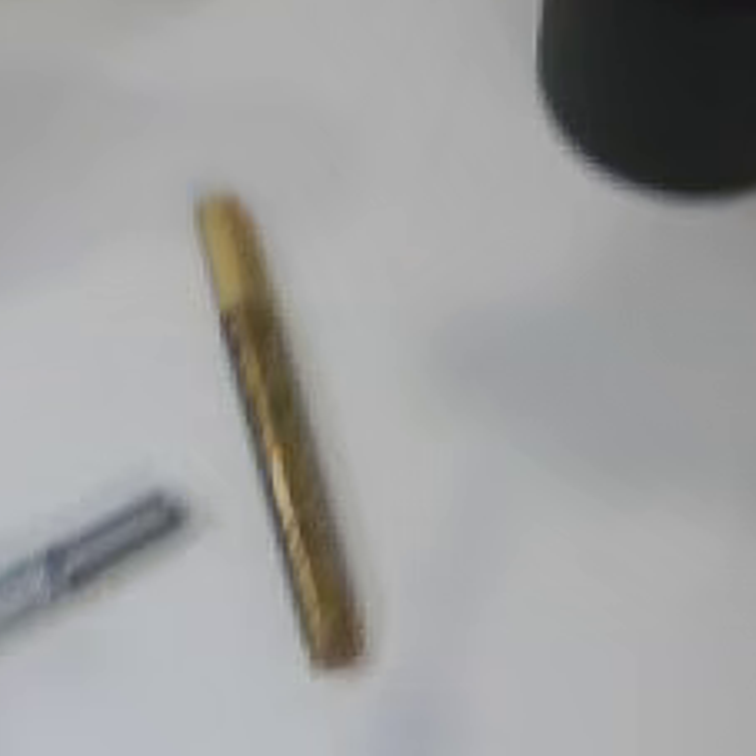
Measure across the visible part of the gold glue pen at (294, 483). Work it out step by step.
Real size ≈ 12.6 cm
Opposite edges: (219, 194), (343, 668)
Size in pixels = √((343 - 219)² + (668 - 194)²) = 490 px
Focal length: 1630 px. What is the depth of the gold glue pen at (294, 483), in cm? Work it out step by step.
Distance = focal length · real size / size in pixels = 1630 · 12.6 / 490 = 41.9 cm
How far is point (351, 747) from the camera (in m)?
0.40
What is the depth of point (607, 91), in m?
0.38
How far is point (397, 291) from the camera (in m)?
0.42
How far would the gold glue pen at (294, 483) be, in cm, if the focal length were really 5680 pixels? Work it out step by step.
Distance = focal length · real size / size in pixels = 5680 · 12.6 / 490 = 146.1 cm
